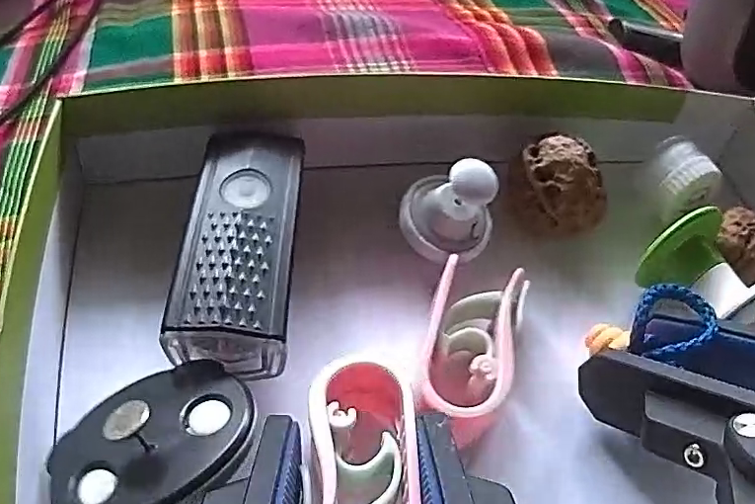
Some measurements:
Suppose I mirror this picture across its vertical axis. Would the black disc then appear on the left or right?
right
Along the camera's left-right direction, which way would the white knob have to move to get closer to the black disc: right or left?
left
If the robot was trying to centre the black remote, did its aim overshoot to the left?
no
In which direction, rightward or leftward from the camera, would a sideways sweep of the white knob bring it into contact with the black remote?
leftward
